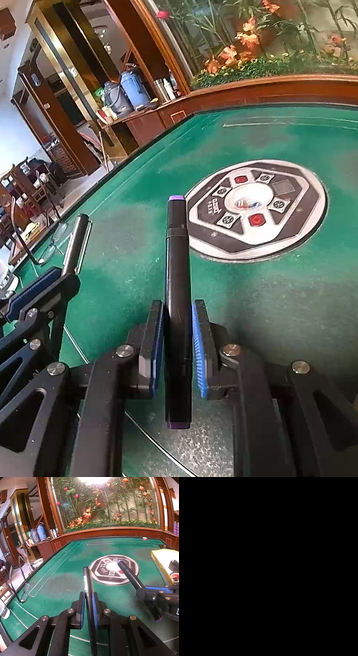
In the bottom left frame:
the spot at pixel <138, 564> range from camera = 295 millimeters
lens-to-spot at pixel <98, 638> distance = 122 millimeters
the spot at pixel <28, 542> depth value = 1590 millimeters
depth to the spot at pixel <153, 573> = 238 millimeters
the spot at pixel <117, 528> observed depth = 1125 millimeters
